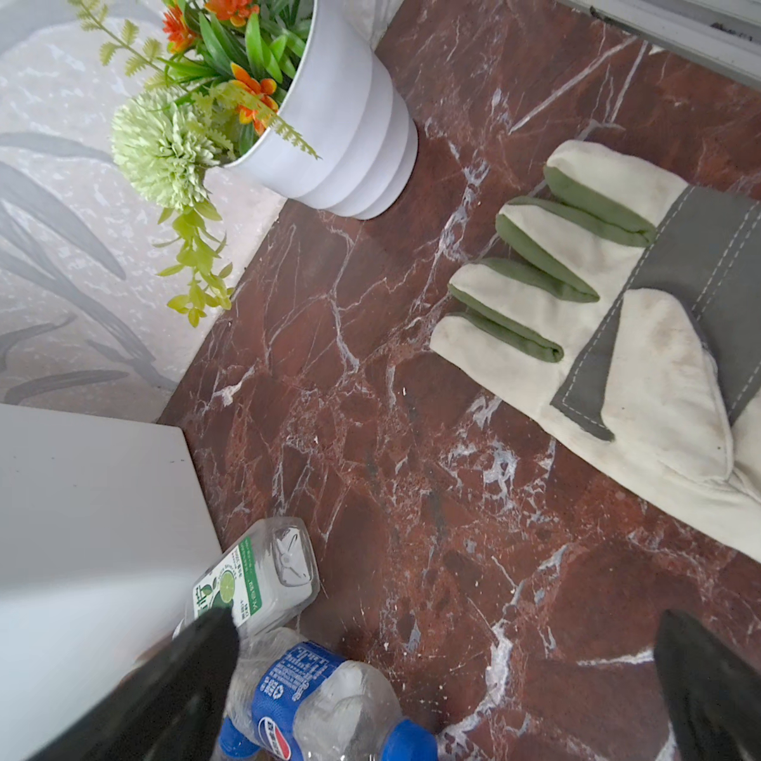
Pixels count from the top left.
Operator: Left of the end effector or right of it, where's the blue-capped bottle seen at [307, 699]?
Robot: left
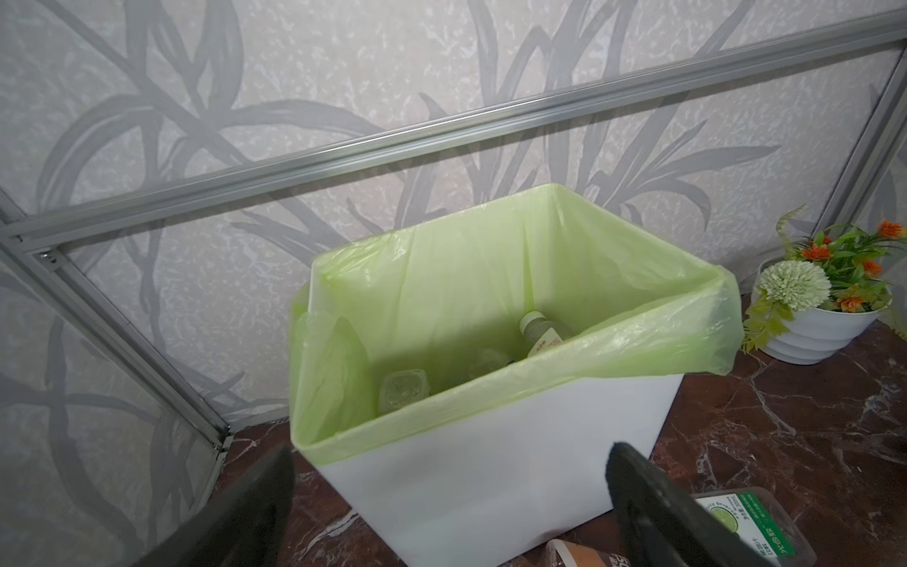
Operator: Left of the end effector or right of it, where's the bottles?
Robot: right
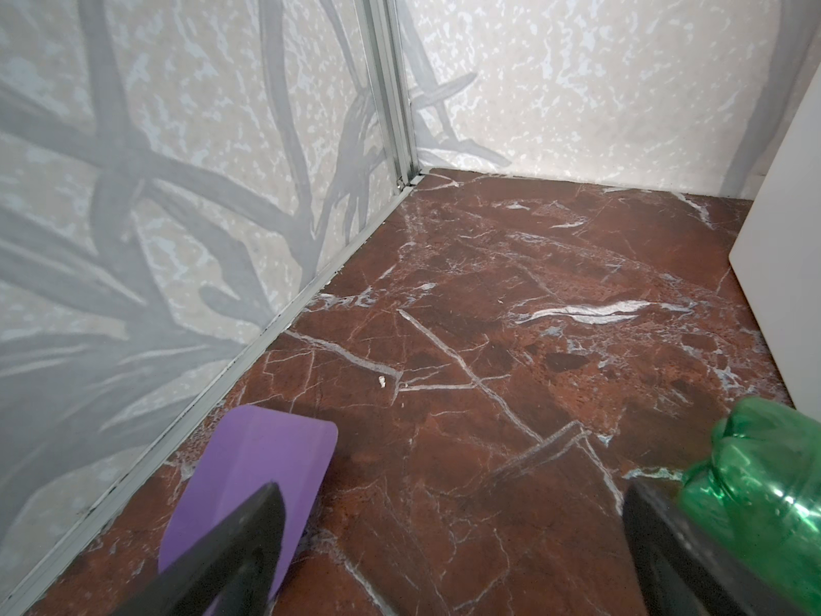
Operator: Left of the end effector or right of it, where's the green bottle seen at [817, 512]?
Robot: right
